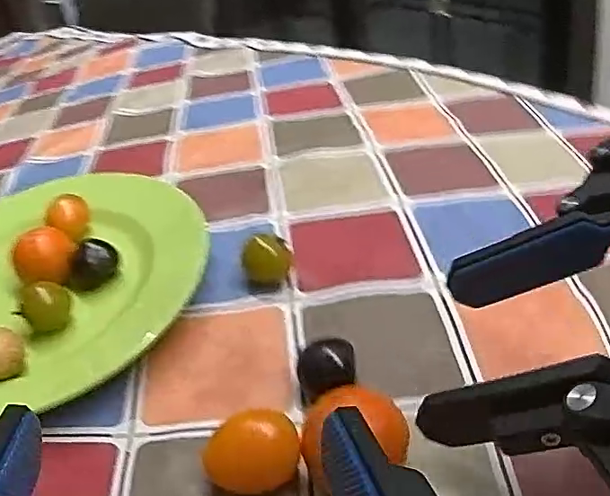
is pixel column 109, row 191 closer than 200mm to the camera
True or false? false
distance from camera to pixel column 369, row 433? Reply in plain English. Looks like 108mm.
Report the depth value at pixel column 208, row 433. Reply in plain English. Its depth is about 221mm.
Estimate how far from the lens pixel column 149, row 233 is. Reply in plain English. It's 323mm away.
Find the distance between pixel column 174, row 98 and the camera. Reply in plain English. It's 534mm away.
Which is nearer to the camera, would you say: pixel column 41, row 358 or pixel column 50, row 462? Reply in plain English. pixel column 50, row 462
